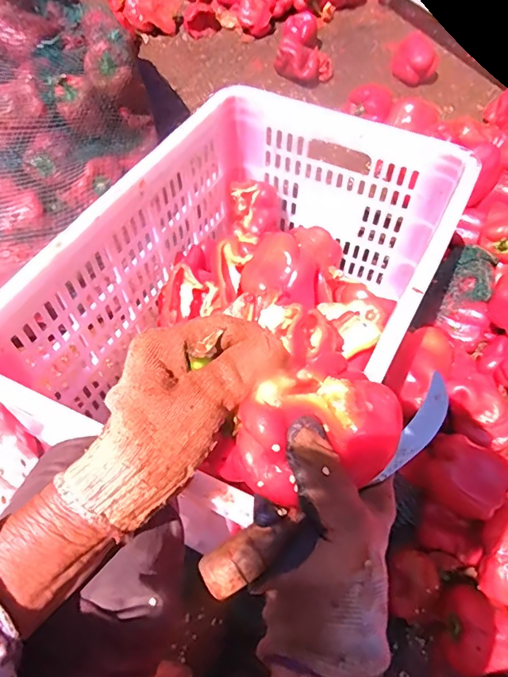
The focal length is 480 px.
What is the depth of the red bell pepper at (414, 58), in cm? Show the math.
Endpoints: (415, 31), (415, 86)
Physical size ≈ 12.5 cm
Size in pixels = 86 − 31 = 55 px
Depth = focal length × physical size ÷ size in pixels = 480 × 12.5 ÷ 55 = 109.1 cm
